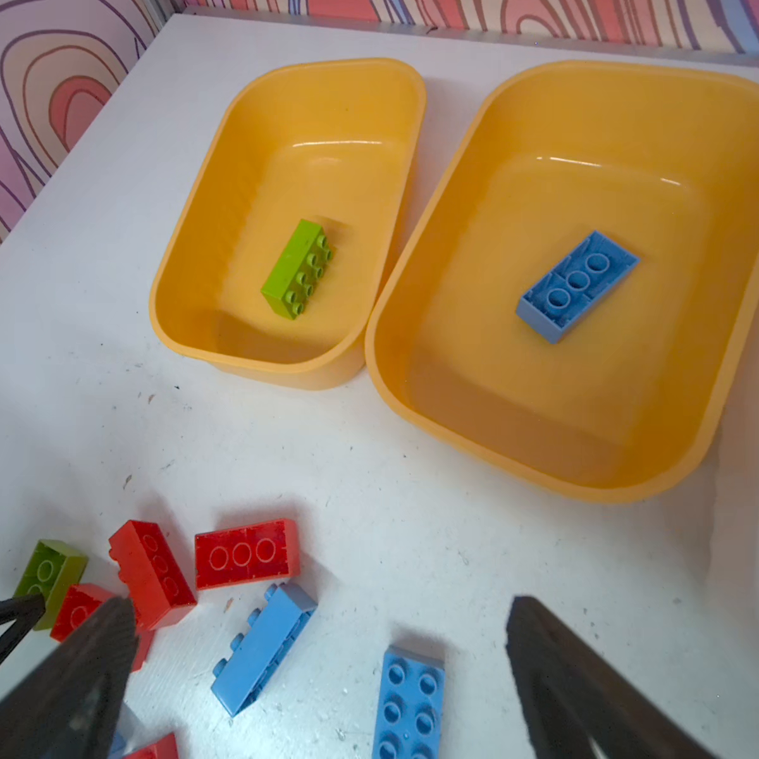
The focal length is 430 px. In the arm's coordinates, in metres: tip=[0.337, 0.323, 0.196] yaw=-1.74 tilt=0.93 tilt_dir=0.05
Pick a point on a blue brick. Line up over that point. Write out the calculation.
Blue brick: pixel (578, 285)
Where the gripper would land: (400, 596)
Error right in the image ≈ 0.129 m
Error up in the image ≈ 0.165 m
Image right, in the arm's axes = (cos(yaw), sin(yaw)) = (cos(-1.74), sin(-1.74)) = (-0.168, -0.986)
Image up, in the arm's axes = (-sin(yaw), cos(yaw)) = (0.986, -0.168)
Move = error right × image right + error up × image up = 0.129 × (-0.168, -0.986) + 0.165 × (0.986, -0.168) = (0.141, -0.155) m
Target = tip + move = (0.337, 0.323) + (0.141, -0.155) = (0.478, 0.168) m
Length of the move = √(0.141² + (-0.155)²) = 0.210 m
Lined up before the move (within 0.02 m)? 0.210 ≥ 0.02, so no
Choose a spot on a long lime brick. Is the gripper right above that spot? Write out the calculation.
Long lime brick: pixel (296, 269)
Where the gripper would land: (400, 596)
Error right in the image ≈ -0.052 m
Error up in the image ≈ 0.201 m
Image right, in the arm's axes = (cos(yaw), sin(yaw)) = (cos(-1.74), sin(-1.74)) = (-0.168, -0.986)
Image up, in the arm's axes = (-sin(yaw), cos(yaw)) = (0.986, -0.168)
Move = error right × image right + error up × image up = -0.052 × (-0.168, -0.986) + 0.201 × (0.986, -0.168) = (0.207, 0.018) m
Target = tip + move = (0.337, 0.323) + (0.207, 0.018) = (0.544, 0.341) m
Length of the move = √(0.207² + 0.018²) = 0.208 m
Lined up (within 0.02 m)? 0.208 ≥ 0.02, so no
